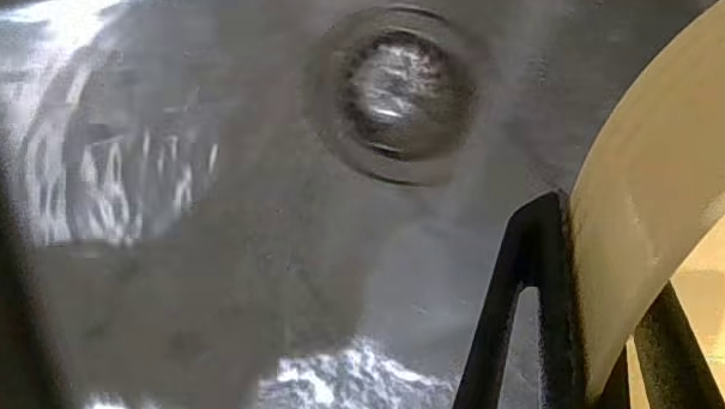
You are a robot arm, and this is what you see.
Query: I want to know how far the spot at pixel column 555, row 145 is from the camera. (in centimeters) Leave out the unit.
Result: 50
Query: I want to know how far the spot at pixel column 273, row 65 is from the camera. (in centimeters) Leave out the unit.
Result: 51
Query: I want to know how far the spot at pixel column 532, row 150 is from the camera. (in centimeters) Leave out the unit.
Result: 50
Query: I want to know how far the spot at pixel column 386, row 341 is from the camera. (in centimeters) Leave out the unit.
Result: 47
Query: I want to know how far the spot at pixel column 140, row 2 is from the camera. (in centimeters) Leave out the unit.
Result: 51
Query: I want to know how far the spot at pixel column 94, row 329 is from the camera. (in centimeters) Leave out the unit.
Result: 46
